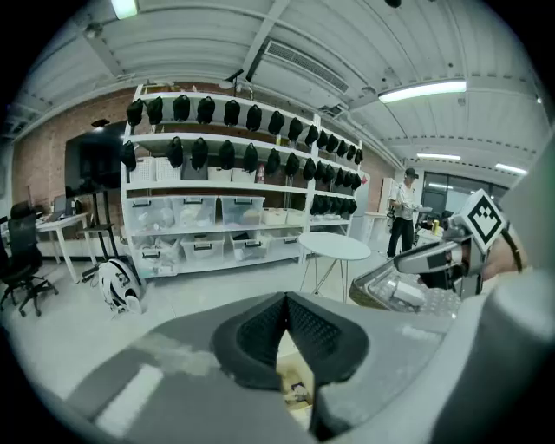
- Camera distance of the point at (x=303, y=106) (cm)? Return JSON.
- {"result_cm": 166}
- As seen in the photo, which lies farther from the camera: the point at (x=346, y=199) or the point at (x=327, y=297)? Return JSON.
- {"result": "point at (x=346, y=199)"}
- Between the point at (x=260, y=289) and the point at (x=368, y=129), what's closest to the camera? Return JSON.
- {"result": "point at (x=260, y=289)"}
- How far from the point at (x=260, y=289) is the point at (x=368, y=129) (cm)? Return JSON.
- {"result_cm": 407}
